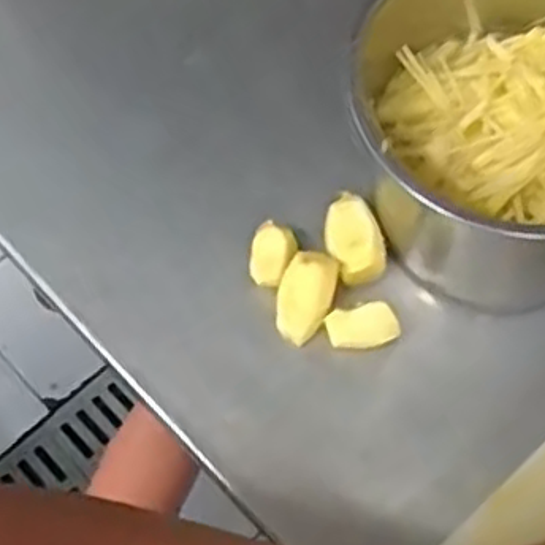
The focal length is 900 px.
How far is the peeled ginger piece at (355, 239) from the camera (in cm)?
46.3
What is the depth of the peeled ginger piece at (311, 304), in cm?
44.6
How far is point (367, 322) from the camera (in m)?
0.442
